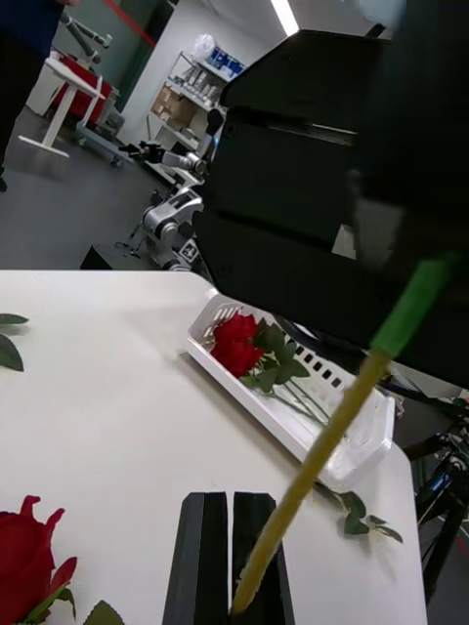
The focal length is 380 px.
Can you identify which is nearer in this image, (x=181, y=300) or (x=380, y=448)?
(x=380, y=448)

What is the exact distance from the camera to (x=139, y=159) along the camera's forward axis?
195.7cm

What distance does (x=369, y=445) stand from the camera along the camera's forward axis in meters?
0.581

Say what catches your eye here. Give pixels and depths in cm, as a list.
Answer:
- ceiling strip light [287,17]: 476.1 cm

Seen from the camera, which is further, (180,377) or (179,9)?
(179,9)

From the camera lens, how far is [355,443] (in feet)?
2.209

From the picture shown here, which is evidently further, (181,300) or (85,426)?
(181,300)

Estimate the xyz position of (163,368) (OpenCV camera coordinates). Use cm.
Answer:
(-10.6, 8.6, 59.1)

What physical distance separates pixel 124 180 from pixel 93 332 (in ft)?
16.531

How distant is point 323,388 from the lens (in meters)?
0.799

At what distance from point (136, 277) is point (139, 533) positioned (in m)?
0.550

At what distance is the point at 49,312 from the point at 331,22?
5478mm

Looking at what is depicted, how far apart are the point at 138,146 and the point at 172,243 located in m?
0.536

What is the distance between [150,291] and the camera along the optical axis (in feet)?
2.612

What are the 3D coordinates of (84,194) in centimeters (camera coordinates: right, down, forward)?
(-143.0, -114.4, 369.0)

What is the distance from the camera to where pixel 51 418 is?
1.283 ft

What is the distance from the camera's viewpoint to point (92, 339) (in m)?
0.544

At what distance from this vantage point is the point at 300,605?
0.383 meters
